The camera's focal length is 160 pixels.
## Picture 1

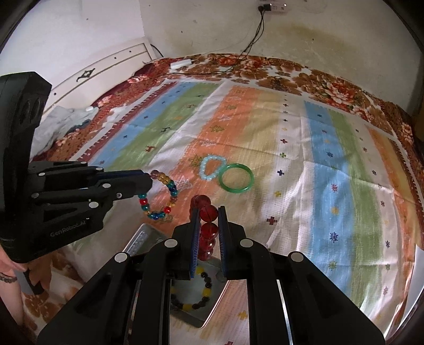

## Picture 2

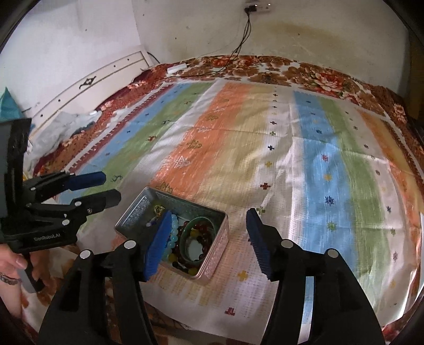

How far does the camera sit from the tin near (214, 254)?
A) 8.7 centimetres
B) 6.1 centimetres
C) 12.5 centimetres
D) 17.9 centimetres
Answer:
D) 17.9 centimetres
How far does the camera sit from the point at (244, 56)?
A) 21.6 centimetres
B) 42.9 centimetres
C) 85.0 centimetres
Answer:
C) 85.0 centimetres
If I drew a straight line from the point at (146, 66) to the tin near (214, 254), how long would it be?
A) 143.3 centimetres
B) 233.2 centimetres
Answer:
A) 143.3 centimetres
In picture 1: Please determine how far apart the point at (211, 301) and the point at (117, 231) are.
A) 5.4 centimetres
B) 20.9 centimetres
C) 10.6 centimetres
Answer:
B) 20.9 centimetres
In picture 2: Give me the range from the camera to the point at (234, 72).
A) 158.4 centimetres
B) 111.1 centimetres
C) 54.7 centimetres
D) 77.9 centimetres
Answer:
D) 77.9 centimetres
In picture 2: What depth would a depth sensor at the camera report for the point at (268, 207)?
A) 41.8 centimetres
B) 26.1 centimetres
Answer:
B) 26.1 centimetres
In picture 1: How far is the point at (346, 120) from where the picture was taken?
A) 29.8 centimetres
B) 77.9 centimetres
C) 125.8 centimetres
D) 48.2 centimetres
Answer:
D) 48.2 centimetres
